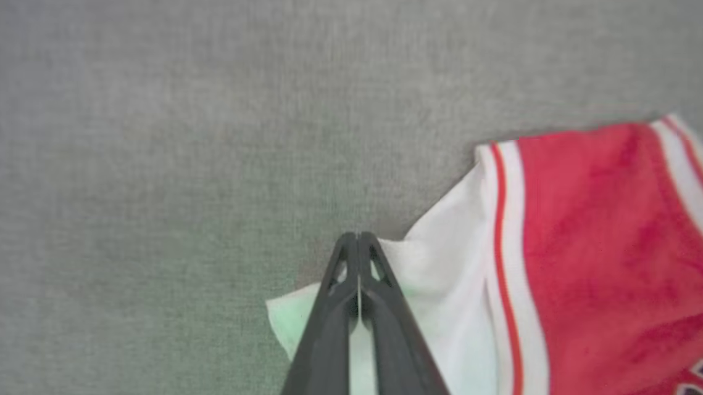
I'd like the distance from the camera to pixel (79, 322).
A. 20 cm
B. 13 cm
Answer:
B. 13 cm
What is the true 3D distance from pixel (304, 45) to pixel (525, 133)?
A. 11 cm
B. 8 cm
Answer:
A. 11 cm
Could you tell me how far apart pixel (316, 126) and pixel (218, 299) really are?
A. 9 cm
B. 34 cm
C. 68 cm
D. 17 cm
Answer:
A. 9 cm
